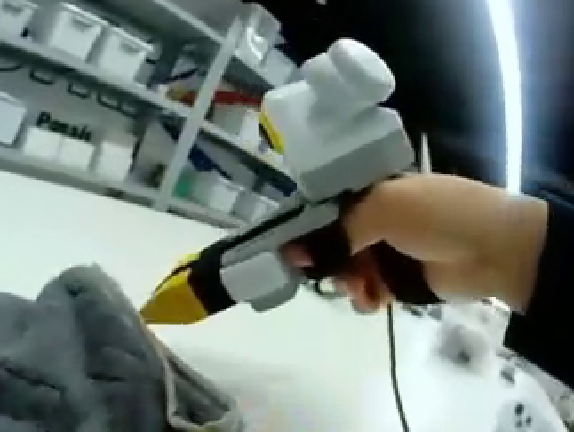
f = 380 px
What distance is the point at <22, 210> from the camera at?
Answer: 0.44 m
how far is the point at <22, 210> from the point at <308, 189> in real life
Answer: 0.45 m
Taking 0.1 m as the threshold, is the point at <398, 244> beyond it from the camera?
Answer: yep
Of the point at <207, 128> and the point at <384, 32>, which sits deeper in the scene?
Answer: the point at <384, 32>
